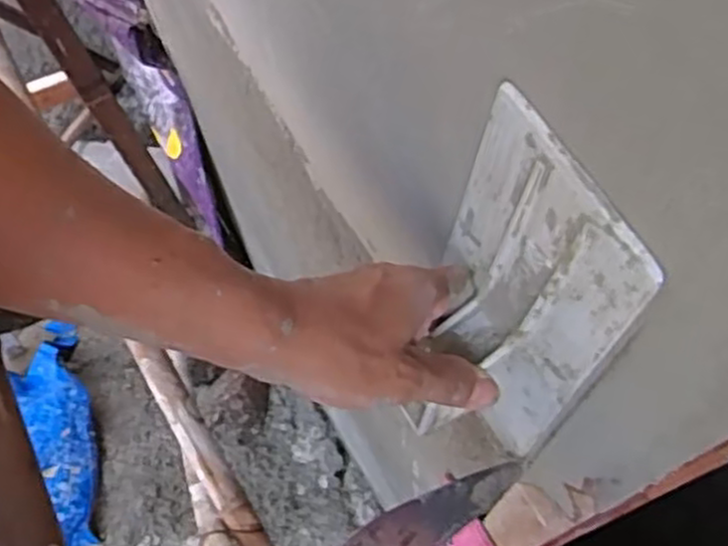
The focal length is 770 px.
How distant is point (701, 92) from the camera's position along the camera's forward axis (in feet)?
0.603

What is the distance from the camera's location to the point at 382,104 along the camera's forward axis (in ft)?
1.254

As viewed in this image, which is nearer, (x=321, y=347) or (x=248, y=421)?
(x=321, y=347)

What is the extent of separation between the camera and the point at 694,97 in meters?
0.187

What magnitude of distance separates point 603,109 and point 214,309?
166 mm

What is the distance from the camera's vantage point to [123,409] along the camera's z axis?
2.088 m

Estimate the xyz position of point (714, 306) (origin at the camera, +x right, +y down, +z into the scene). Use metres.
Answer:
(0.101, 0.010, 0.222)

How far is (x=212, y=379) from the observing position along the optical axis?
2109mm

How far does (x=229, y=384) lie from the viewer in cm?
207.8

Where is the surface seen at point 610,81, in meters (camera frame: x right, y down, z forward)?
(0.069, -0.054, 0.215)

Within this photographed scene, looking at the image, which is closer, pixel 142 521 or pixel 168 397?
pixel 168 397

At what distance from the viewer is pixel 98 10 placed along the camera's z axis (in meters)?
1.200

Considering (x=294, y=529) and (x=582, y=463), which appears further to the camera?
(x=294, y=529)

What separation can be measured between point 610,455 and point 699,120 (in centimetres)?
21.1

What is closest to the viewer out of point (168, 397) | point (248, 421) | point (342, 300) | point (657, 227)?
point (657, 227)

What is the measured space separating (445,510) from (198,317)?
0.221 metres

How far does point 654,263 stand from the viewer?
0.234 m

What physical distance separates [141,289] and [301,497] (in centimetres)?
182.4

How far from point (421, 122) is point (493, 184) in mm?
60

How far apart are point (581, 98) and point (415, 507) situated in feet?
0.889

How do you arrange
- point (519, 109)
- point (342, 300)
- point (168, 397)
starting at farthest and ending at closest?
point (168, 397) → point (342, 300) → point (519, 109)

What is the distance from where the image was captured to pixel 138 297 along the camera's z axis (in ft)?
0.984

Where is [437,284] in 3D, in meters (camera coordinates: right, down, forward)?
(0.034, 0.006, 0.359)
